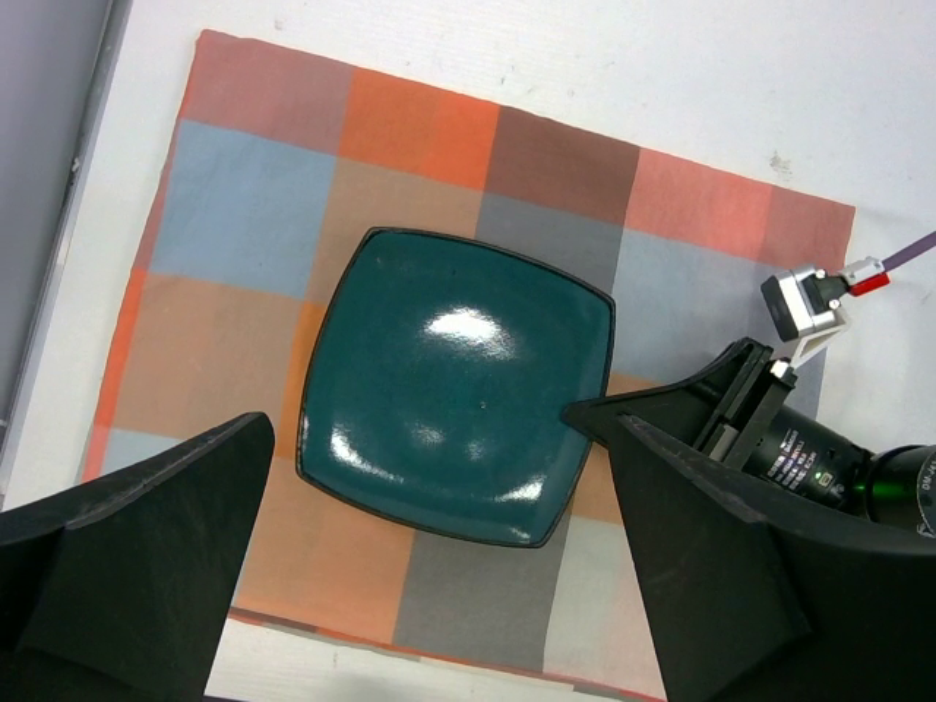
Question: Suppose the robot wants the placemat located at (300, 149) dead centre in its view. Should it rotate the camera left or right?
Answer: left

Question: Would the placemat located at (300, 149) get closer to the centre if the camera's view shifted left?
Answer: yes

